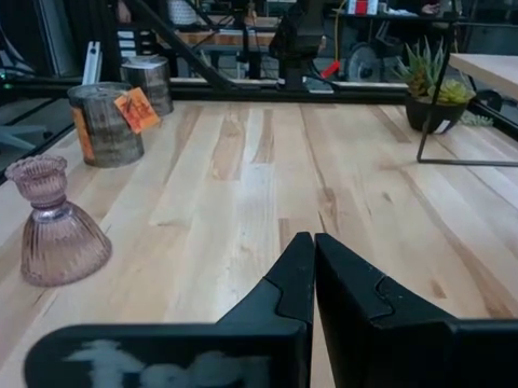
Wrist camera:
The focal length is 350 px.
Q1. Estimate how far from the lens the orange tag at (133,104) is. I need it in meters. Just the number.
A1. 0.431

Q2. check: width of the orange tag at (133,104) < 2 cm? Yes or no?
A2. No.

